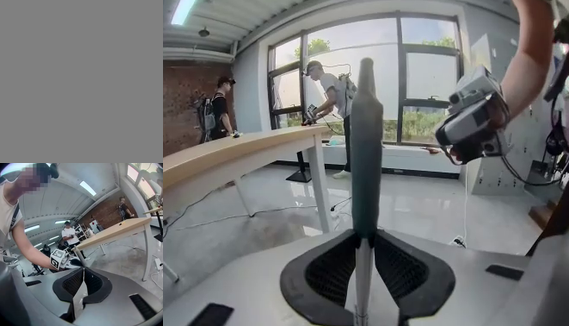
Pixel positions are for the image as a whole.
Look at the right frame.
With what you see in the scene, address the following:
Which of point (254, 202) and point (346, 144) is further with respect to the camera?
point (346, 144)

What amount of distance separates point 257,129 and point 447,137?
9.616 ft

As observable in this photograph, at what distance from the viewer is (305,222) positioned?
88.0 cm

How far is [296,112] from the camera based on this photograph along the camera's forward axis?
82.81 inches

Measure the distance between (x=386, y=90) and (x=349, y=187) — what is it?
4.672 feet

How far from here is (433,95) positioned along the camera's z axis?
1633 millimetres

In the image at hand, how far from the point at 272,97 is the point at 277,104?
7.10 inches

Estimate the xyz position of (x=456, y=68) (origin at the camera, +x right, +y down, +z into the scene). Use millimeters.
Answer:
(1297, -1357, 1427)

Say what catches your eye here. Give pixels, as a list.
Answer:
- grey handle (365, 148)

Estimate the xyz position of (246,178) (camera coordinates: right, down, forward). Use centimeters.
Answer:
(-187.6, 21.3, 156.8)

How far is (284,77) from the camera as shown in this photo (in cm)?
194.2

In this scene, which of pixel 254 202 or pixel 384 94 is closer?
pixel 254 202

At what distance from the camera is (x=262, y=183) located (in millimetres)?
1442

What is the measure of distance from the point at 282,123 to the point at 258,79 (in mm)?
986

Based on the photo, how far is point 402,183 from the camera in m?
1.55

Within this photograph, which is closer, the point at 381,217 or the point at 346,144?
the point at 381,217

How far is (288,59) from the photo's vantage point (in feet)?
6.01

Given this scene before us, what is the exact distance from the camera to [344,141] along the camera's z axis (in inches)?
76.91
